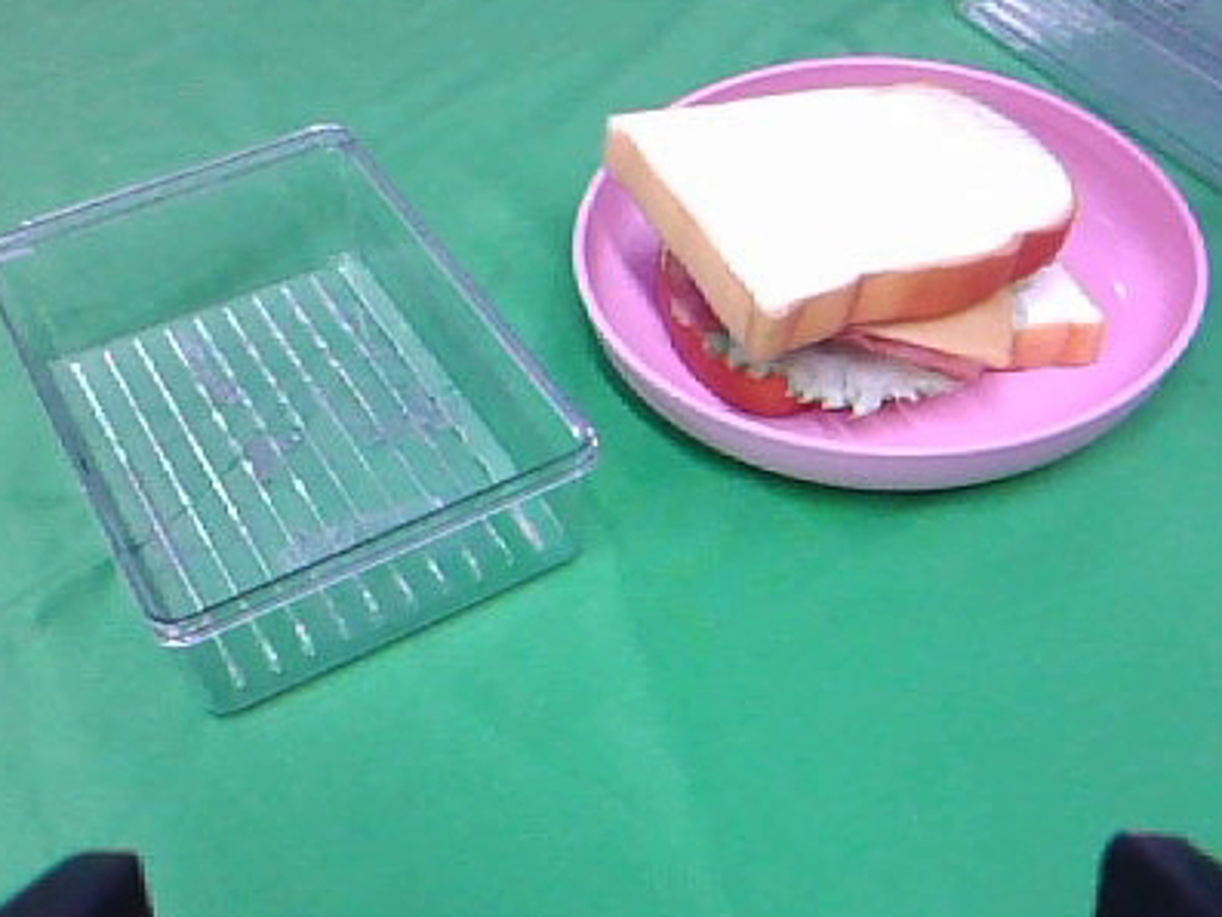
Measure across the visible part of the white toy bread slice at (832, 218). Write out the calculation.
Physical size: about 13.2 cm
Endpoints: (664, 239), (1073, 188)
Size in pixels = sqrt((1073 - 664)^2 + (239 - 188)^2) = 412 px
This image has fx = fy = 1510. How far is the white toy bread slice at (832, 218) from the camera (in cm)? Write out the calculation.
Distance = focal length * physical size / size in pixels = 1510 * 13.2 / 412 = 48.4 cm
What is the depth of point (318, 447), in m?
0.498
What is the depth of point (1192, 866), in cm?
11.0
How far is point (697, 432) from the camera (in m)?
0.479
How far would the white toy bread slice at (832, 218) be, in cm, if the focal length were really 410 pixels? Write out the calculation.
Distance = focal length * physical size / size in pixels = 410 * 13.2 / 412 = 13.1 cm
